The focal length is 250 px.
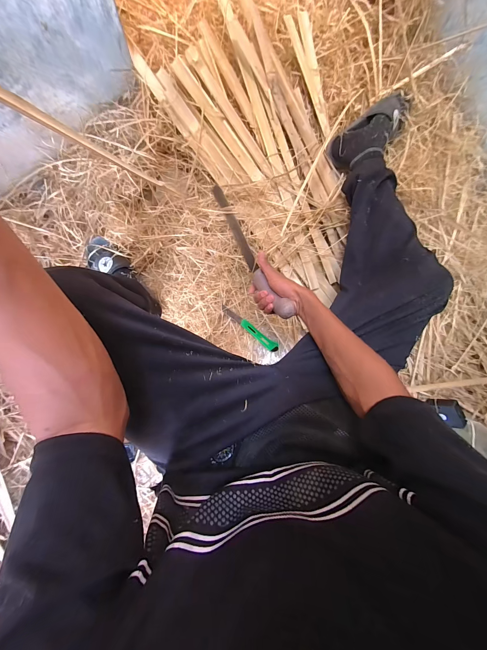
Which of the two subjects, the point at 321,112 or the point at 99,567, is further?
the point at 321,112

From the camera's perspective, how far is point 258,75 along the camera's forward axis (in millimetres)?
656

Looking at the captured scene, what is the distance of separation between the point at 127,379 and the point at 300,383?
0.261m

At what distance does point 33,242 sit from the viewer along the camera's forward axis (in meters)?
0.702

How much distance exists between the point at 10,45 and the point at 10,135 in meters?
0.175

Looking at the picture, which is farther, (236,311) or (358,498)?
(236,311)

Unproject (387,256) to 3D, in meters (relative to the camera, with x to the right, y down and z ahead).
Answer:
(0.289, -0.136, 0.507)

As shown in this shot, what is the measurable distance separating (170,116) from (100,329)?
679 millimetres

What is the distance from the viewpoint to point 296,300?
473 millimetres

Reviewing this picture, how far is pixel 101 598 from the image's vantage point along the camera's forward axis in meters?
0.178

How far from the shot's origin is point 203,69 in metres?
0.629

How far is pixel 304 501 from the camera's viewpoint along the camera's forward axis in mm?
265

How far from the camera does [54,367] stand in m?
0.200

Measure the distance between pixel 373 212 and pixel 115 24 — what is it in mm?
698

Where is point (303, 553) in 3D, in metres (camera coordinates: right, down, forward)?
(0.054, 0.204, 0.226)

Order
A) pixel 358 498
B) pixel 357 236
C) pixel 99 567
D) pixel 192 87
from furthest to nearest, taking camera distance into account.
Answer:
pixel 192 87 → pixel 357 236 → pixel 358 498 → pixel 99 567

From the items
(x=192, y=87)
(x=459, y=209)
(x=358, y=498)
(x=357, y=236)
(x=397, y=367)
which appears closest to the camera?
(x=358, y=498)

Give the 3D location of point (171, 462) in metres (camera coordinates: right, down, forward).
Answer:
(-0.106, 0.201, 0.373)

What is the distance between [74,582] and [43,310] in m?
0.189

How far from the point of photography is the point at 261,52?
0.638 metres

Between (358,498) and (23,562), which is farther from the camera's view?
(358,498)

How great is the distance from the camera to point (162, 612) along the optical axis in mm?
195

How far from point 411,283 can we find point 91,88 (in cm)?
85.8
